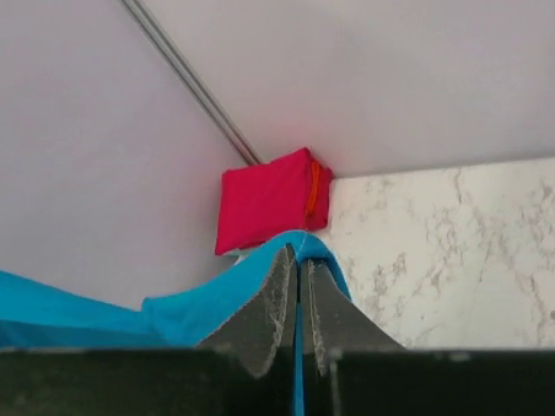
**How far back from the lens is point (539, 328)? (Unit: mm)**
It's about 612 millimeters away.

**I need to know: is point (216, 206) nearer the camera than point (511, 384) is?**
no

**Which is at a greater distance from the camera, point (221, 138) or point (322, 73)?**
The farther one is point (221, 138).

